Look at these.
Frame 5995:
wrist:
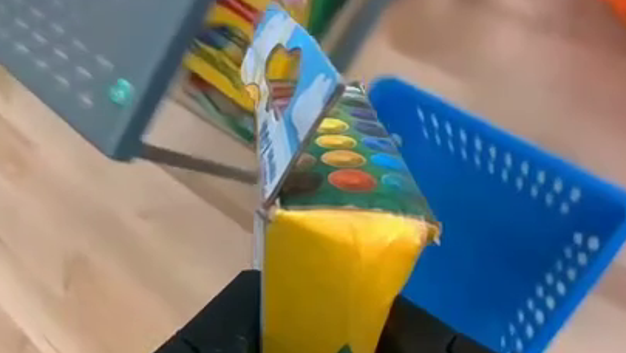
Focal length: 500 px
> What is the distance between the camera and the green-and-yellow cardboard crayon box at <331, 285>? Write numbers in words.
seven centimetres
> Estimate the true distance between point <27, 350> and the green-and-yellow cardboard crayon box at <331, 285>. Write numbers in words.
thirty-nine centimetres
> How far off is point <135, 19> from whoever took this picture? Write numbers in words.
eighteen centimetres
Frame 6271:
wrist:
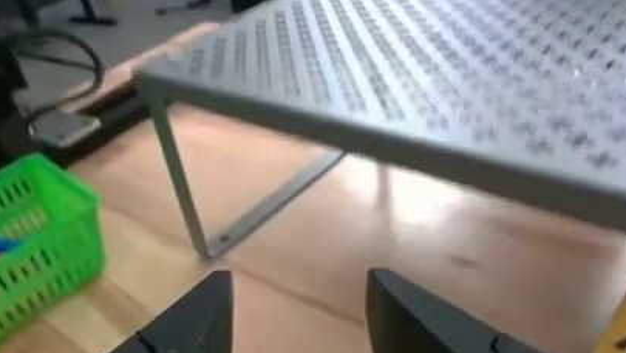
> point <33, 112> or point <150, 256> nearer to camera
point <150, 256>
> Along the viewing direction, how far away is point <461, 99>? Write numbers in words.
eighteen centimetres
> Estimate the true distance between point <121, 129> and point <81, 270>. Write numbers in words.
twenty-two centimetres
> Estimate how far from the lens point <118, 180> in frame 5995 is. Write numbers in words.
thirty-five centimetres
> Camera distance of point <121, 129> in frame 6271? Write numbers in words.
fifty-one centimetres
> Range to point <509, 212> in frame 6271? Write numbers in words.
thirty-three centimetres
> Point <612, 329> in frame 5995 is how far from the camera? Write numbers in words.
twenty-three centimetres
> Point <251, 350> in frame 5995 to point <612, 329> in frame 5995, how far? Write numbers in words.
twenty-two centimetres
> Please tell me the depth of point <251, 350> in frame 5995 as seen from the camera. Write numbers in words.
seven centimetres
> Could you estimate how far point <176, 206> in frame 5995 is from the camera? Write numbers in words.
thirty-three centimetres
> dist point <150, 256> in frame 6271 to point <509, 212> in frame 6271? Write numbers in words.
twenty-four centimetres
